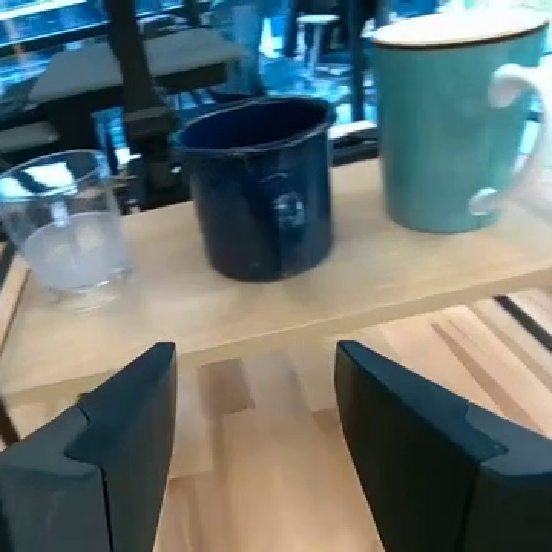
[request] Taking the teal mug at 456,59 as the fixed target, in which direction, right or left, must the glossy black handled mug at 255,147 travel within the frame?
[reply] Right.
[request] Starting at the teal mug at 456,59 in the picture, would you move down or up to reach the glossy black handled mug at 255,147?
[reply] Down.
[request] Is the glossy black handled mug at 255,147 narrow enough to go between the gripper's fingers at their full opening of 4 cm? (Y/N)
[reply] N.
